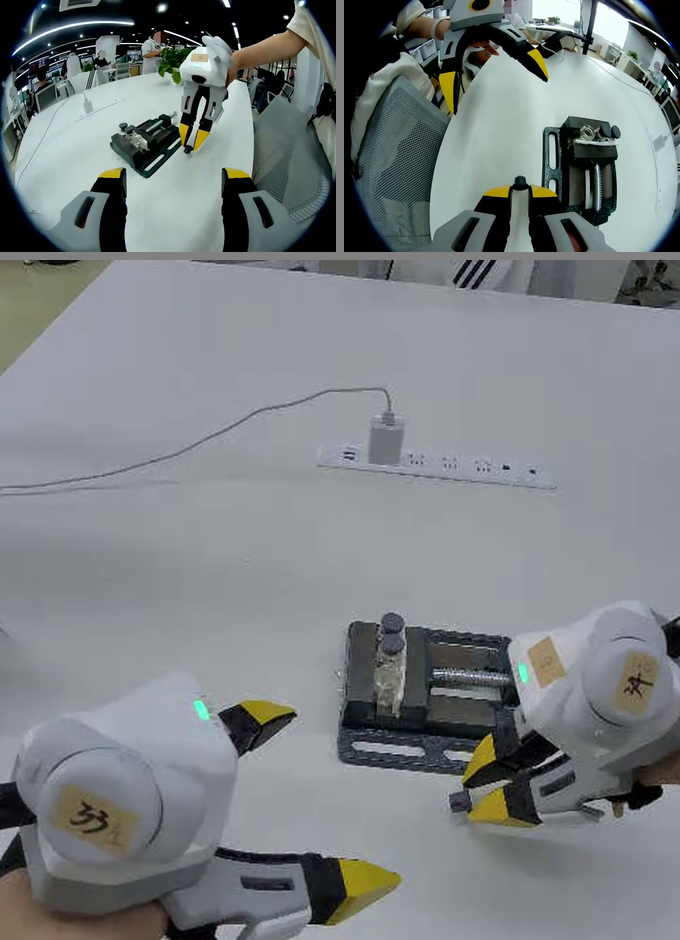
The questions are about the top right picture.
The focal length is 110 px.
estimated depth of the small dark rubber stopper at x=520, y=182:
12.3 cm
the spot at pixel x=457, y=74 range from camera:
10.5 cm
distant one of the spot at pixel x=553, y=105, the spot at pixel x=445, y=87:
the spot at pixel x=553, y=105
